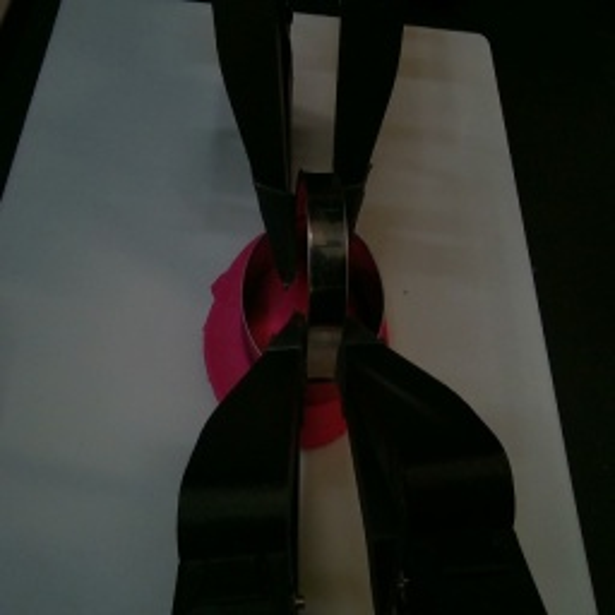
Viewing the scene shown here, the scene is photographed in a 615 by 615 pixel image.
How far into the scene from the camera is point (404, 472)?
0.073 metres

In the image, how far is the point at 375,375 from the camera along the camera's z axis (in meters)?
0.108

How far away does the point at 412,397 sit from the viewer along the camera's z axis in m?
0.098

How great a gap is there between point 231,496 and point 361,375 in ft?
0.162

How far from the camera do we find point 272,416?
0.094m

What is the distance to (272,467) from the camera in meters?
0.076

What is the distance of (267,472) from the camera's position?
7.5 cm

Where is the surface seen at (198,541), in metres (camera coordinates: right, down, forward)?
(-0.021, 0.033, 0.070)

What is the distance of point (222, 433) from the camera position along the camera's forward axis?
0.087m

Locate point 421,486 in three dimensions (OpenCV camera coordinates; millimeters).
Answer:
(22, 26, 71)

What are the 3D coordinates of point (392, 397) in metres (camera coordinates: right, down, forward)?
(0.022, 0.018, 0.098)

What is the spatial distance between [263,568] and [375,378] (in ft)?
0.170

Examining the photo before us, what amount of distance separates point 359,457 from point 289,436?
0.116ft

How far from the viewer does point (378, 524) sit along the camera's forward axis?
0.345ft

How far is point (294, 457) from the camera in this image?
0.082 metres
